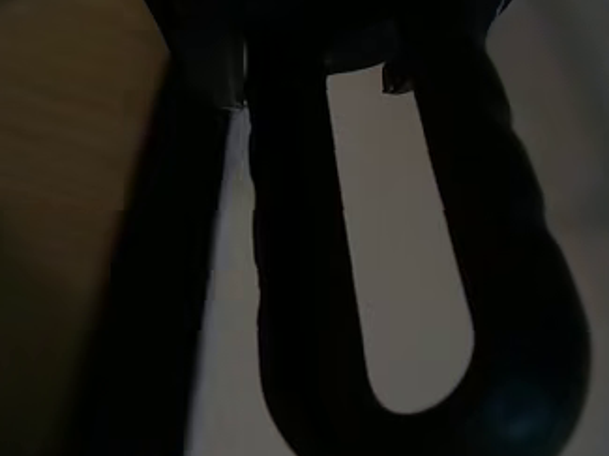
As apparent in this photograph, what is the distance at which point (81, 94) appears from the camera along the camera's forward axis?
0.789 meters

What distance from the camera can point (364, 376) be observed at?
0.065m

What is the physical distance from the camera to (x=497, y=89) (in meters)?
0.067

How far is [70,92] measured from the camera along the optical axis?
2.583 feet

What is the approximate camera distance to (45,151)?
825 millimetres

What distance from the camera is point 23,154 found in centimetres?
82.8

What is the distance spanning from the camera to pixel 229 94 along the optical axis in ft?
0.266

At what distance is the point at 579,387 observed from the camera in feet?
0.204

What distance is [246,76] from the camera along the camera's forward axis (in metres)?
0.074
